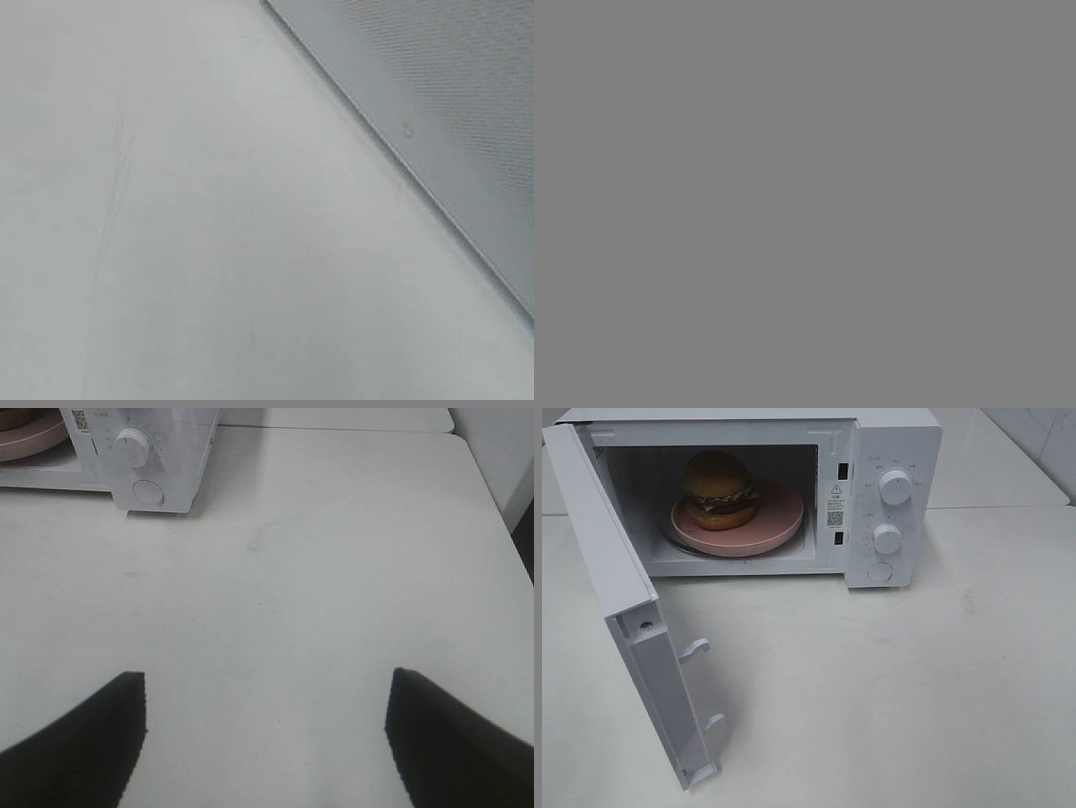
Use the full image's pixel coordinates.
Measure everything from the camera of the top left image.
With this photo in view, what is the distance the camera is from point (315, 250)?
0.422 m

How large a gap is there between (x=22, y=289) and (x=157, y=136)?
123 millimetres

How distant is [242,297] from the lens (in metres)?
0.402

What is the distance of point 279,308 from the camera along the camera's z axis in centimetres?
40.0

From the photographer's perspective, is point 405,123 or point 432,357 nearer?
point 432,357

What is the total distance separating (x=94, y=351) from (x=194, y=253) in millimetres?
74

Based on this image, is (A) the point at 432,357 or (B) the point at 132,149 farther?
(B) the point at 132,149

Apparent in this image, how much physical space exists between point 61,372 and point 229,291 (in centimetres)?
9.3

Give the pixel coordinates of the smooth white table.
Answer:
(83,94)

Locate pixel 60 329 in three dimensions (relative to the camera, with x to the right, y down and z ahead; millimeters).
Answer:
(-106, 66, 384)

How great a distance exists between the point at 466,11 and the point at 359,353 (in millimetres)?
181

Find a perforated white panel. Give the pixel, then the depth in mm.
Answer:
(527, 49), 326 mm

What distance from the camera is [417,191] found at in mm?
451

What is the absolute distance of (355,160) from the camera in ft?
1.510

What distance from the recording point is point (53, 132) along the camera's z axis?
0.453 metres

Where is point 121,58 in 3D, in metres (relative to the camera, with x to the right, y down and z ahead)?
(-0.100, -0.097, 0.494)

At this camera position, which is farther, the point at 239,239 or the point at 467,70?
the point at 239,239

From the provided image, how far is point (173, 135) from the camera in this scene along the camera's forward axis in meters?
0.460

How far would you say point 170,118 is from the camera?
0.468 m
